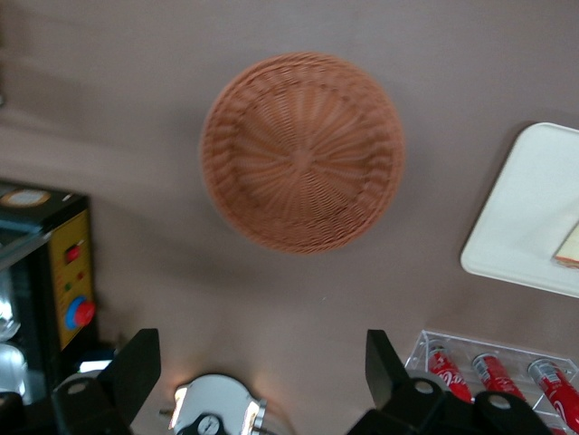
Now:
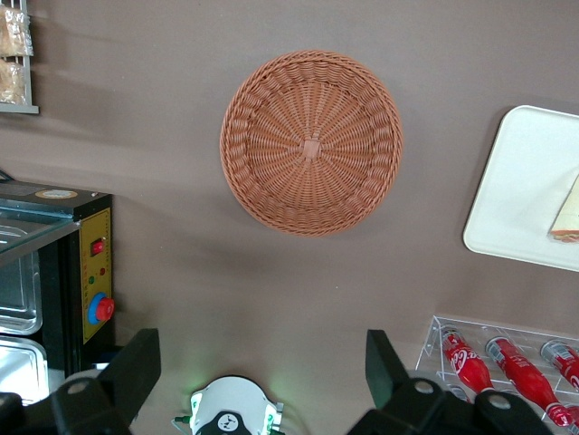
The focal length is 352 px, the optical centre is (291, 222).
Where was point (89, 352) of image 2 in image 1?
[68, 354]
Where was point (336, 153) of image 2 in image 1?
[330, 165]
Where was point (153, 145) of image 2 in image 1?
[130, 145]
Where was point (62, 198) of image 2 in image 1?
[31, 205]
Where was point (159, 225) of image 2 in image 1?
[140, 228]
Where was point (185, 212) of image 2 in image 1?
[167, 217]
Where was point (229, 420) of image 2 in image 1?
[210, 423]
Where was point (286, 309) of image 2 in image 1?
[271, 316]
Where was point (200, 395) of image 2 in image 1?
[184, 390]
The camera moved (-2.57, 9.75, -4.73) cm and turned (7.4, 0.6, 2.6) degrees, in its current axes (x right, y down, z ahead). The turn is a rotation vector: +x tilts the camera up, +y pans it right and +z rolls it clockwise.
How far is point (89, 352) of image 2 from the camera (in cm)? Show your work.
Same point in image 1: (68, 354)
Lens distortion: small
With the camera's turn undone = (68, 354) rotated by (-7.4, -0.6, -2.6) degrees = (56, 421)
Shift in y = 421 - 352 = 69 px
Pixels from centre = 421 - 222 = 199 px
Depth = (focal length · move down - pixels from centre · move ahead) / shift = (352 · 9.75 - 199 · (-4.73)) / 69 = (3432 - (-941.27)) / 69 = 4373.27 / 69 = 63.4 cm
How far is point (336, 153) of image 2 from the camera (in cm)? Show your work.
Same point in image 1: (330, 165)
Lens distortion: small
With the camera's turn undone = (330, 165) rotated by (-7.4, -0.6, -2.6) degrees = (324, 209)
Shift in y = 209 - 153 = 56 px
Pixels from centre = 209 - 222 = -13 px
Depth = (focal length · move down - pixels from centre · move ahead) / shift = (352 · 9.75 - (-13) · (-4.73)) / 56 = (3432 - 61.49) / 56 = 3370.51 / 56 = 60.2 cm
